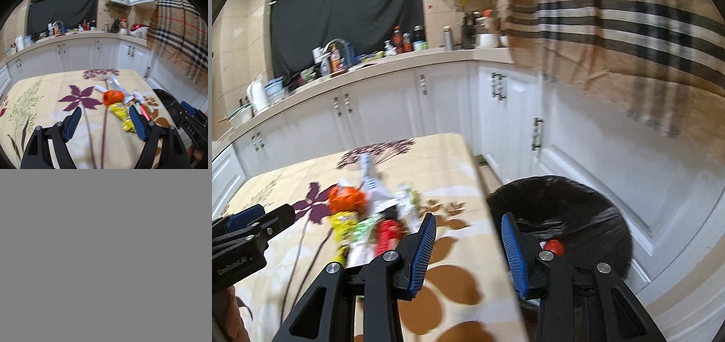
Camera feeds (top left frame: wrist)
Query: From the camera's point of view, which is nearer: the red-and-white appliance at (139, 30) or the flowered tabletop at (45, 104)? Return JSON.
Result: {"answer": "flowered tabletop"}
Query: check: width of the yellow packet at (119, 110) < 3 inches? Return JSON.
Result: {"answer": true}
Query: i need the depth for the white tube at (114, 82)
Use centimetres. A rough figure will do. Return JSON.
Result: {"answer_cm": 25}
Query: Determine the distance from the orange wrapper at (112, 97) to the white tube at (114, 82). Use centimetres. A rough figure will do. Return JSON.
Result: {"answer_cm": 6}
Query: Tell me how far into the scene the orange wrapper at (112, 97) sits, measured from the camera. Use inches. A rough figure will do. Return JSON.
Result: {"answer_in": 8}
